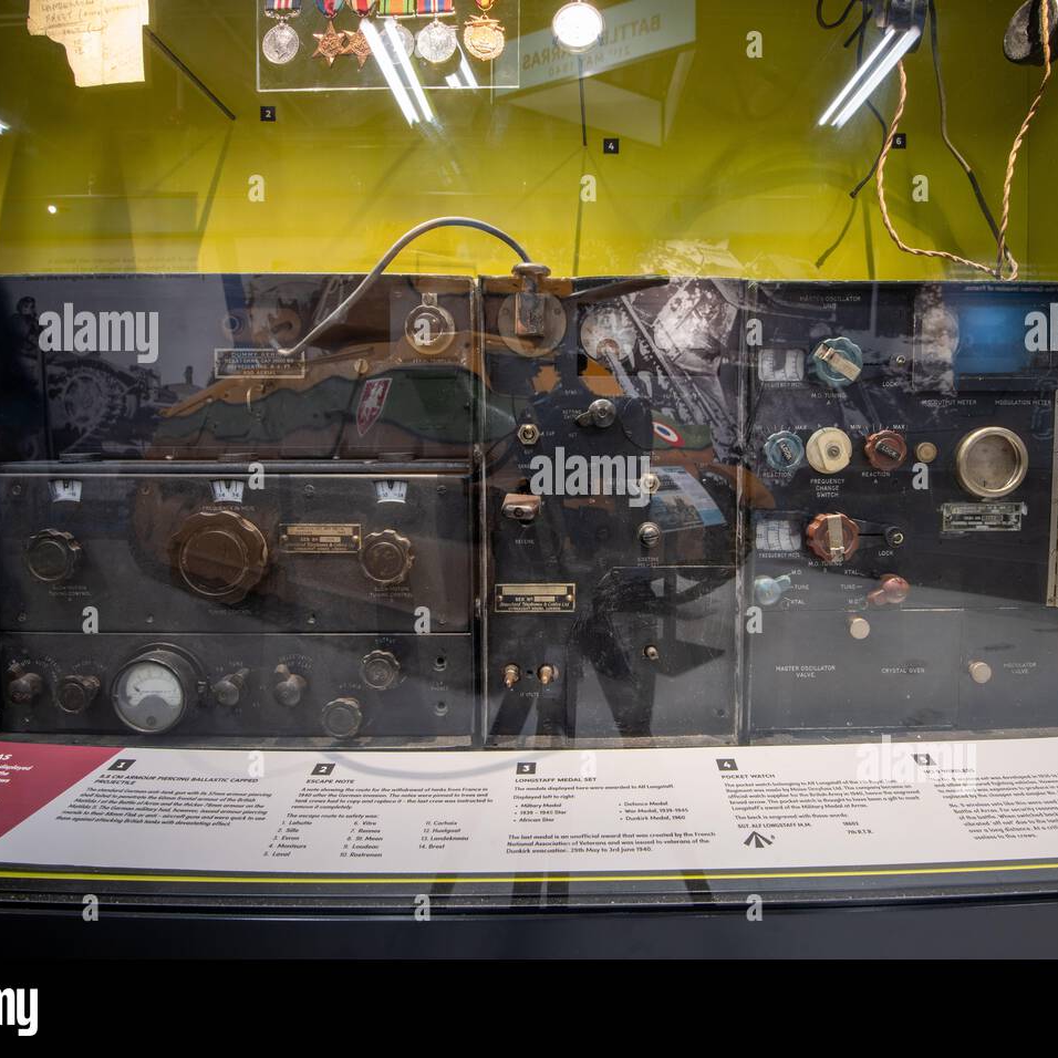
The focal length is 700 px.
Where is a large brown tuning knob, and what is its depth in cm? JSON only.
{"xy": [220, 555], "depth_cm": 52.3}
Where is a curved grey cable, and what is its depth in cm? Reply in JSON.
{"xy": [390, 258], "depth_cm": 52.0}
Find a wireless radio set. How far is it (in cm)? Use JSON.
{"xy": [603, 507], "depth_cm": 54.5}
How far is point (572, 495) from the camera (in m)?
0.544
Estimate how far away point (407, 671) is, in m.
0.546
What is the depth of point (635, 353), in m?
0.543
